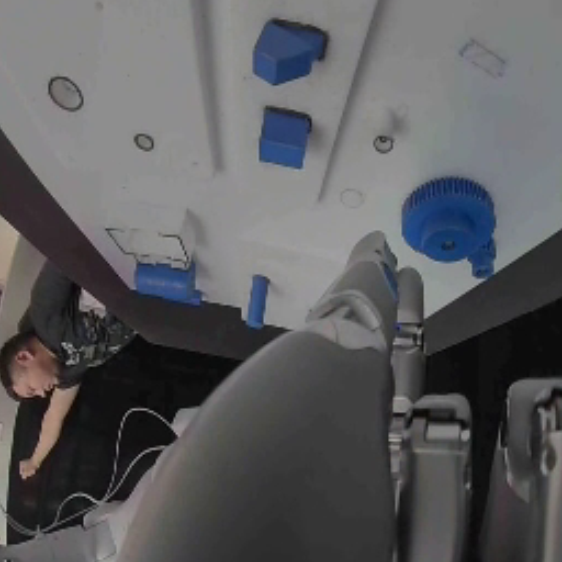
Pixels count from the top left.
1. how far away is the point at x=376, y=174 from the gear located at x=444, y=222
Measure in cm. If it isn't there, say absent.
About 4.6 centimeters, straight-line.
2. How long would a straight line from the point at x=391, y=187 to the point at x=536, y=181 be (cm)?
That's roughly 8.8 centimeters.
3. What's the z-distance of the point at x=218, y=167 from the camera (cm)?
Roughly 18.4 centimeters.
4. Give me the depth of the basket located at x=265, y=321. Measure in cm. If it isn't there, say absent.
absent
